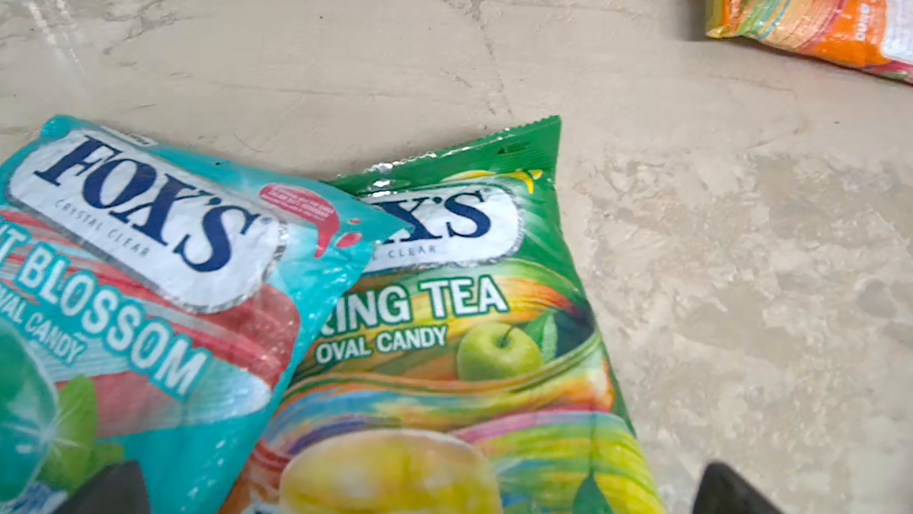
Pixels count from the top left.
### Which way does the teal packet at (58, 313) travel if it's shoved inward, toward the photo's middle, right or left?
right

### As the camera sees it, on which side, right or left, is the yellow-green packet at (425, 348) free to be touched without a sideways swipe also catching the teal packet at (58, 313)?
right

